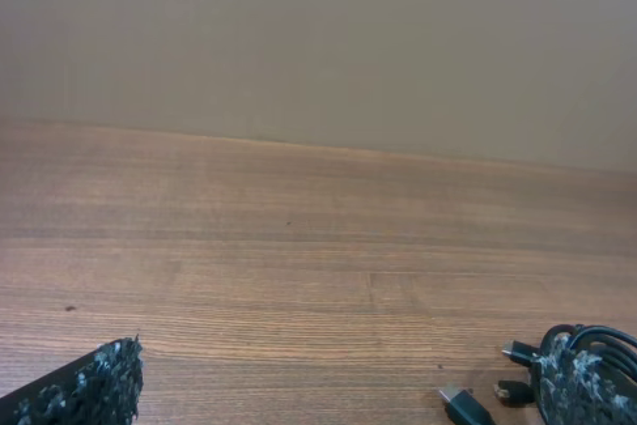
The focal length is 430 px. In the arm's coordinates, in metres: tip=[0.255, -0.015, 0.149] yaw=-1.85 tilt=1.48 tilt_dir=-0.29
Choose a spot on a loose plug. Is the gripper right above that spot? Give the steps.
Loose plug: pixel (468, 411)
Where the gripper would land: below the picture
Gap right in the picture ≈ 0.094 m
Gap up in the picture ≈ 0.097 m
Picture right, in the arm's axes = (cos(yaw), sin(yaw)) = (cos(-1.85), sin(-1.85)) = (-0.276, -0.961)
Picture up, in the arm's axes = (-sin(yaw), cos(yaw)) = (0.961, -0.276)
Move = gap right · picture right + gap up · picture up = 0.094 · (-0.276, -0.961) + 0.097 · (0.961, -0.276) = (0.067, -0.117) m
Target = tip + move = (0.255, -0.015) + (0.067, -0.117) = (0.322, -0.132) m
Distance to move = √(0.067² + (-0.117)²) = 0.135 m
Lined up (within 0.02 m)? 0.135 ≥ 0.02, so no
